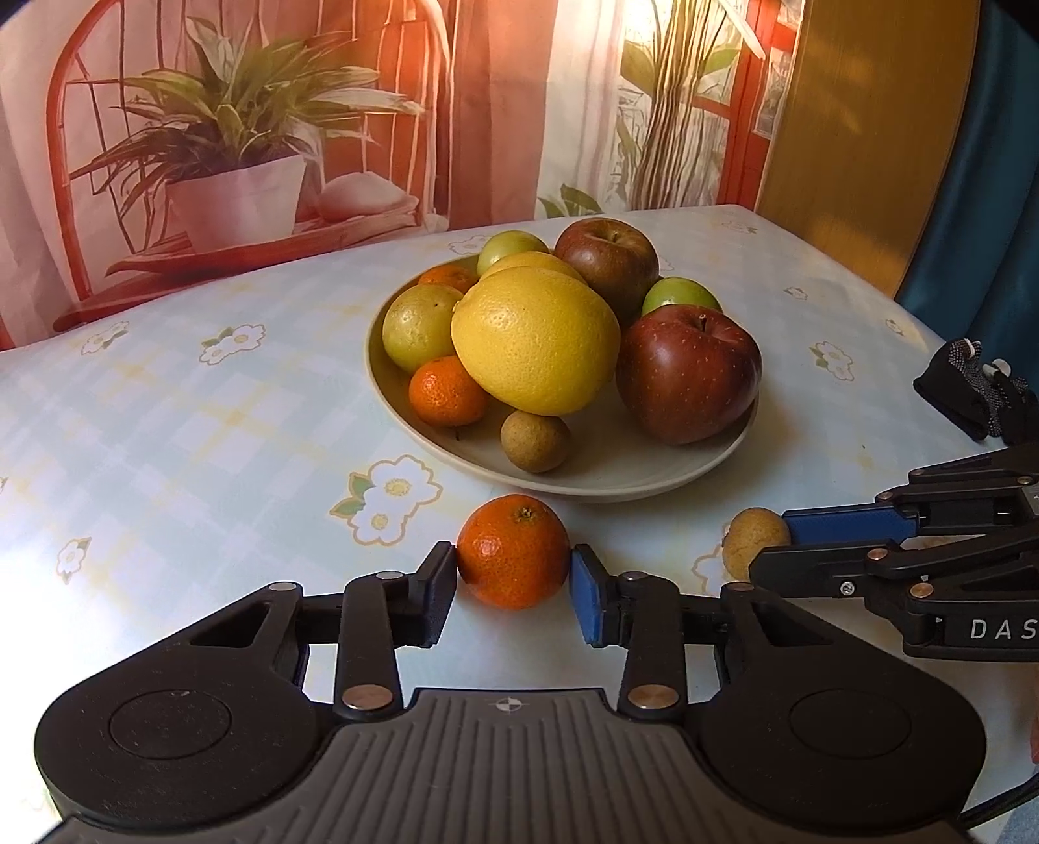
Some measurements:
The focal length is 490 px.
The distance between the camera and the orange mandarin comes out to 13.9 centimetres.
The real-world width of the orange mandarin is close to 3.5 centimetres.
